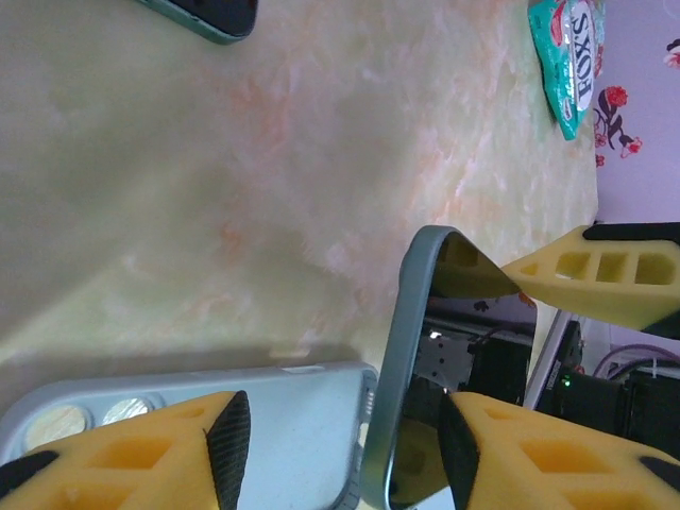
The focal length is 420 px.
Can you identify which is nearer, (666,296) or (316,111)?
(666,296)

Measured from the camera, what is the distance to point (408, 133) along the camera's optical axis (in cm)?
22.6

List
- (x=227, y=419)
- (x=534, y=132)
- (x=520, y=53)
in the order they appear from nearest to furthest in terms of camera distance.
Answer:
(x=227, y=419)
(x=520, y=53)
(x=534, y=132)

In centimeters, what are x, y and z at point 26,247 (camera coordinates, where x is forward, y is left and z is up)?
(10.3, 7.8, 0.2)

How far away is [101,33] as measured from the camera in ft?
0.367

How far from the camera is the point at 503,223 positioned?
33.7 cm

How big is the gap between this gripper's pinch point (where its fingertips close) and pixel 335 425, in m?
0.113

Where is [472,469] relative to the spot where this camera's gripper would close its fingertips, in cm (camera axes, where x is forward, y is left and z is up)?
(-2.1, -2.3, -0.9)

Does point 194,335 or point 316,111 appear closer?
point 194,335

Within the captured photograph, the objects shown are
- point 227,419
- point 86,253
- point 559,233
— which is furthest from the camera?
point 559,233

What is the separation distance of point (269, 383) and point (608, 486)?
0.403 ft

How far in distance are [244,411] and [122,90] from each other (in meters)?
0.094

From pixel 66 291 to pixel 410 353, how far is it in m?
0.091

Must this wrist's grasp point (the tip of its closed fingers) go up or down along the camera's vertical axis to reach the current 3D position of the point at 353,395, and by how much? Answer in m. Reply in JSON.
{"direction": "down", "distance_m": 0.039}

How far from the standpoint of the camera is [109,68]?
11.4 cm

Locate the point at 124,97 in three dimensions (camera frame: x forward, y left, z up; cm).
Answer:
(11.8, 6.1, 4.5)

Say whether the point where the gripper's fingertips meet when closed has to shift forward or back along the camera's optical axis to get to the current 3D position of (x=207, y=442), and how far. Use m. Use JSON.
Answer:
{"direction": "back", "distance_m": 0.027}

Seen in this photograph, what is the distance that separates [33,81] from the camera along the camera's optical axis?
0.334ft

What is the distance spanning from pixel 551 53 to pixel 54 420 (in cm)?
42.6

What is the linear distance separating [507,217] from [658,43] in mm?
361

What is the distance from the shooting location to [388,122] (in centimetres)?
21.2

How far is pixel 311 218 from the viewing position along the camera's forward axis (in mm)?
177

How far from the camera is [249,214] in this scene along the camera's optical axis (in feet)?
0.499

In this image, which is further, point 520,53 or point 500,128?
point 520,53

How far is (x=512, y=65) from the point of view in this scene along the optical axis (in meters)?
0.331

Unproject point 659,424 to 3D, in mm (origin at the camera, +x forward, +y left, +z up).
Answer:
(391, -302, -160)

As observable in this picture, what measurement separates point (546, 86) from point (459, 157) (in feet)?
0.609
